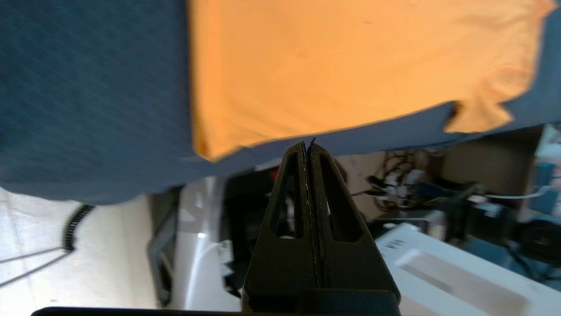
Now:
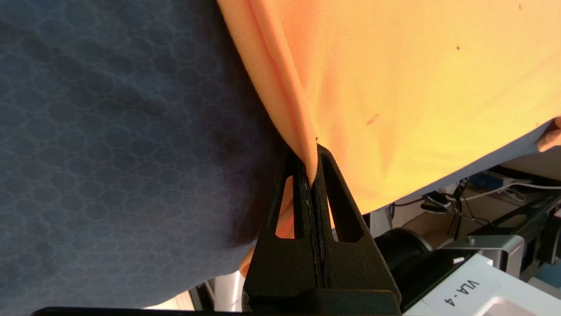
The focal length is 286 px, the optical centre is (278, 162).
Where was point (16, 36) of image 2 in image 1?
out of view
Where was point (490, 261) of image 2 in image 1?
[414, 227]
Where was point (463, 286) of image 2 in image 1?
[390, 243]
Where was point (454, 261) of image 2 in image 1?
[383, 226]
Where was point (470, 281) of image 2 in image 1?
[396, 240]
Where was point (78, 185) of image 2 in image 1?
[109, 46]
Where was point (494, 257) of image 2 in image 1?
[418, 225]
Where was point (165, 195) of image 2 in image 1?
[161, 70]
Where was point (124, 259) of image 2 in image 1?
[126, 116]
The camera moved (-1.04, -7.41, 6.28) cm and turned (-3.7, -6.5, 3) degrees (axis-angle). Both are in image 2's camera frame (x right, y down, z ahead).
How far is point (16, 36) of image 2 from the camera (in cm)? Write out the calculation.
Match in image 1: out of view, so can't triangulate
Depth by eye ≈ 7.1 cm
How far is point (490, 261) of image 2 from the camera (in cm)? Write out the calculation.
Match in image 1: (414, 227)
Lens distortion: small
Corrected for the turn = (414, 227) rotated by (3.7, 6.5, -3) degrees = (457, 203)
Shift in y = 203 - 261 = -58 px
Pixels from centre = 203 - 162 = 41 px
Depth = (focal length * move down - pixels from centre * move ahead) / shift = (286 * (-7.41) - 41 * 6.28) / (-58) = (-2119.26 - 257.48) / (-58) = -2376.74 / (-58) = 41.0 cm
